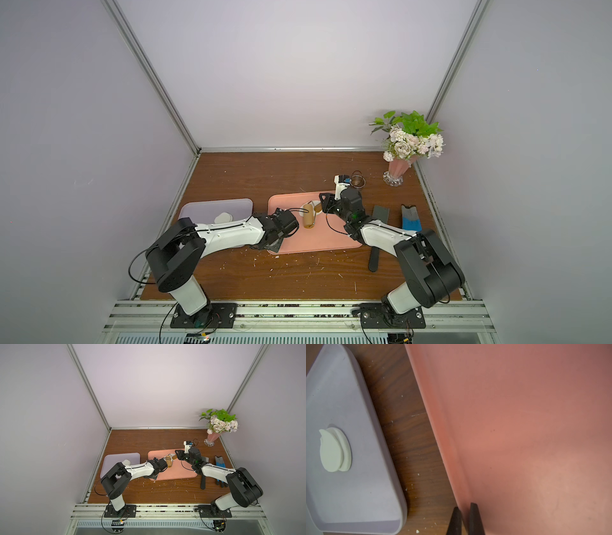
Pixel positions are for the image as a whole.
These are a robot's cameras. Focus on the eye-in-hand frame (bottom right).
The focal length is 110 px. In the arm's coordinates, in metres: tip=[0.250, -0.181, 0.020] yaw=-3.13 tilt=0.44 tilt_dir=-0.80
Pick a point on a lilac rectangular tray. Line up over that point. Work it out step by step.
Lilac rectangular tray: at (355, 492)
Spot straight below the gripper: (461, 497)
Gap right in the picture: about -0.172 m
Gap up in the picture: about -0.032 m (as if seen from straight overhead; perspective puts the point's pixel above the landing spot)
Picture right, in the arm's axes = (cos(yaw), sin(yaw)) = (cos(-3.13), sin(-3.13)) = (-1.000, -0.012)
Picture up, in the arm's axes = (-sin(yaw), cos(yaw)) = (0.012, -1.000)
Move = gap right * picture right + gap up * picture up = -0.172 * (-1.000, -0.012) + (-0.032) * (0.012, -1.000) = (0.172, 0.034) m
New position = tip + move = (0.250, -0.181) + (0.172, 0.034) = (0.422, -0.147) m
Distance to move = sqrt(0.172^2 + 0.034^2) = 0.175 m
Lined up before the move (within 0.02 m)? 0.175 >= 0.02, so no
